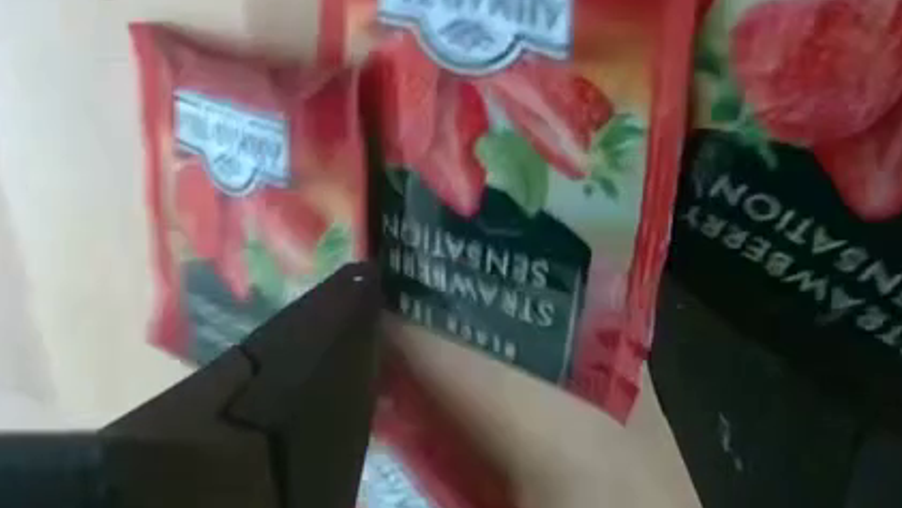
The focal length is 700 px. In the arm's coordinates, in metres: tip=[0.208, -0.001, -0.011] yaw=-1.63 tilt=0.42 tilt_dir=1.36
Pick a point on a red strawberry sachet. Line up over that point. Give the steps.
Red strawberry sachet: at (515, 127)
Spot straight below the gripper: (507, 275)
Offset right in the image ≈ 0.002 m
Offset up in the image ≈ 0.026 m
Image right, in the arm's axes = (cos(yaw), sin(yaw)) = (cos(-1.63), sin(-1.63)) = (-0.059, -0.998)
Image up, in the arm's axes = (-sin(yaw), cos(yaw)) = (0.998, -0.059)
Move = offset right × image right + offset up × image up = 0.002 × (-0.059, -0.998) + 0.026 × (0.998, -0.059) = (0.026, -0.004) m
New position = tip + move = (0.208, -0.001) + (0.026, -0.004) = (0.234, -0.005) m
Length of the move = √(0.026² + (-0.004)²) = 0.026 m
Lined up already (within 0.02 m)? 0.026 ≥ 0.02, so no
